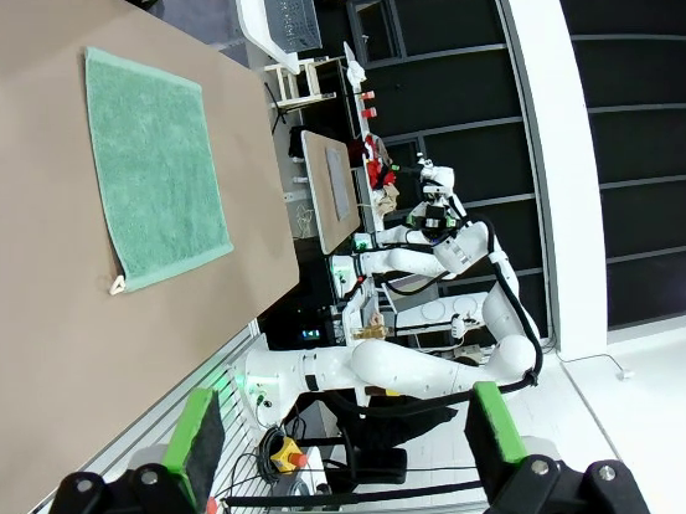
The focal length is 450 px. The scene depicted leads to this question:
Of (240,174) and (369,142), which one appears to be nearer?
(240,174)

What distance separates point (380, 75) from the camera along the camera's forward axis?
475.4cm

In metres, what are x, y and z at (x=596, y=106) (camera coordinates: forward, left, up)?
(4.231, -2.781, 1.682)

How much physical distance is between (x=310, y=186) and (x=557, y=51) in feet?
12.229

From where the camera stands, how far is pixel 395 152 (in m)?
4.929

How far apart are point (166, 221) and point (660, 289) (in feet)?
18.504

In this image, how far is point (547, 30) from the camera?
13.358 feet

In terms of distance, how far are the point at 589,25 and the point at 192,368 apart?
5.296 metres

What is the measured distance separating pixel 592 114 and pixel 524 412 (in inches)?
128.56

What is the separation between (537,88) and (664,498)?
3.991 meters

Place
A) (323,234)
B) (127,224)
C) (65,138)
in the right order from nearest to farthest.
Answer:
(65,138)
(127,224)
(323,234)

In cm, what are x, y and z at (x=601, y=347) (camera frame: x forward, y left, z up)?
(463.9, -304.9, -104.2)

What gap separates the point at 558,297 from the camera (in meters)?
4.638

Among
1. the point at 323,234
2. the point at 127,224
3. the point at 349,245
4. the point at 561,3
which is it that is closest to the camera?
the point at 127,224

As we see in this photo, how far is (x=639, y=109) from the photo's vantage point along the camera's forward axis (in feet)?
13.545

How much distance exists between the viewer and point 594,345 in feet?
15.265

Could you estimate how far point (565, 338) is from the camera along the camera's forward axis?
4710 mm

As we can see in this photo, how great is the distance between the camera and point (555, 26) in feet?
13.273

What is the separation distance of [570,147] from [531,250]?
1.277m

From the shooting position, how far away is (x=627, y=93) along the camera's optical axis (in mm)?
4122

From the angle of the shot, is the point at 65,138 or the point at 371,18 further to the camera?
the point at 371,18

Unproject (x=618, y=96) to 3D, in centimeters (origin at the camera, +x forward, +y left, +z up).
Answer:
(415.1, -306.7, 181.9)

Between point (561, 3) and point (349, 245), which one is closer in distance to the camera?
point (349, 245)
